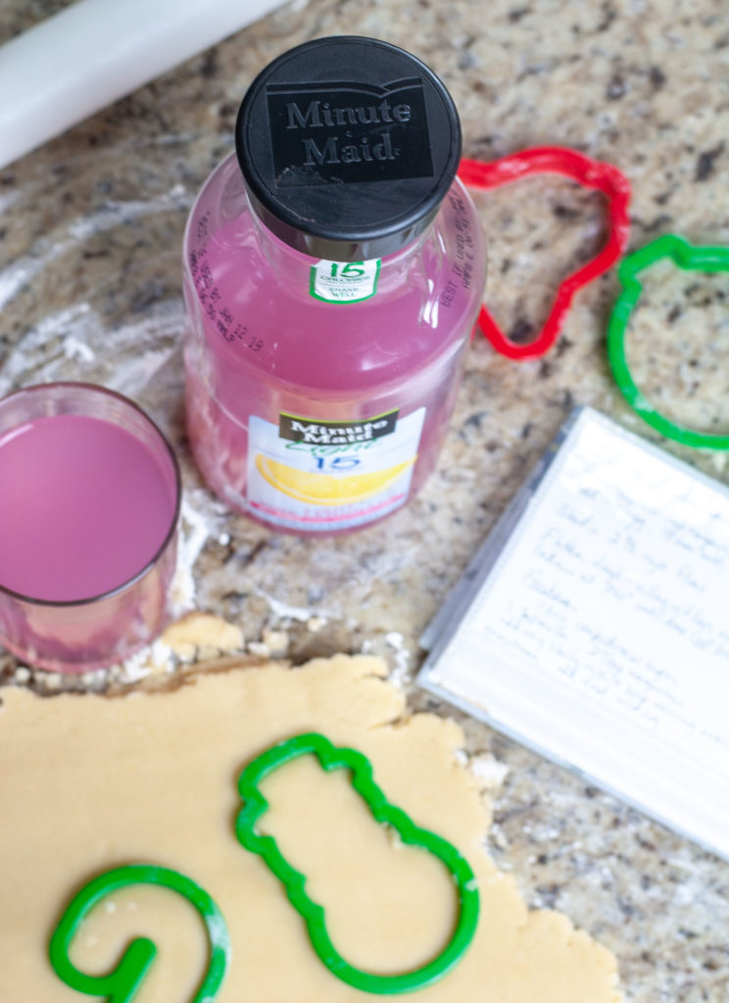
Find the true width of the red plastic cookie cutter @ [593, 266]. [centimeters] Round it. Somewhere near 9 cm.
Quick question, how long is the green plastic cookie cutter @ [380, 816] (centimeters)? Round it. Maybe 10 cm.
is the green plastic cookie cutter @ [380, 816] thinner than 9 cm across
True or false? True.
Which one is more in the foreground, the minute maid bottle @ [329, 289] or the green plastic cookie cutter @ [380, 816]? It looks like the minute maid bottle is nearer.
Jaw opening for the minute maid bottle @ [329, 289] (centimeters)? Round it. It's about 10 cm across.
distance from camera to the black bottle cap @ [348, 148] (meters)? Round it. It's about 0.47 m away.
